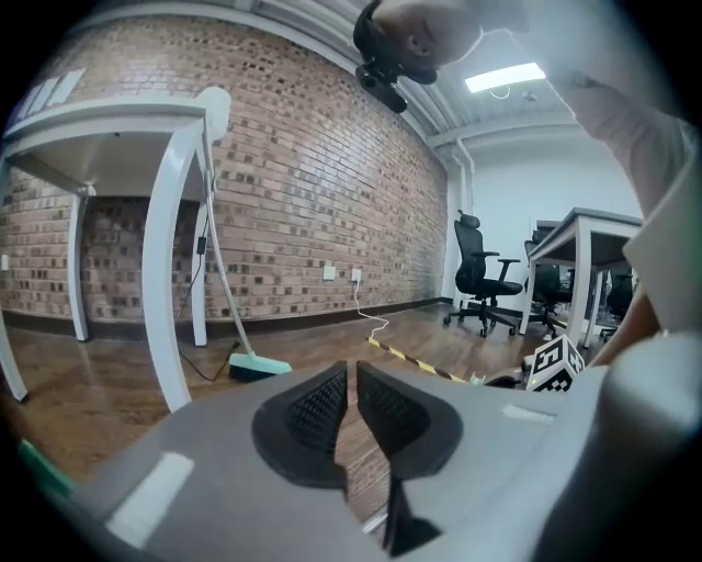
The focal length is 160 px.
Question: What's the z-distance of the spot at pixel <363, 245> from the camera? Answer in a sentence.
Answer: From the lens, the spot at pixel <363, 245> is about 1329 mm away.

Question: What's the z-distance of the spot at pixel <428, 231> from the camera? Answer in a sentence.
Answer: From the lens, the spot at pixel <428, 231> is about 2051 mm away.

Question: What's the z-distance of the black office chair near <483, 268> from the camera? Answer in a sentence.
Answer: From the lens, the black office chair near <483, 268> is about 1422 mm away.

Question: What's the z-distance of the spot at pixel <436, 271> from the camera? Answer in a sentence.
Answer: From the lens, the spot at pixel <436, 271> is about 2329 mm away.

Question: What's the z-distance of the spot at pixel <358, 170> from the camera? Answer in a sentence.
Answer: From the lens, the spot at pixel <358, 170> is about 1198 mm away.

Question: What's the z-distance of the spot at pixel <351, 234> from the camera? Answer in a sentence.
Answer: From the lens, the spot at pixel <351, 234> is about 1235 mm away.

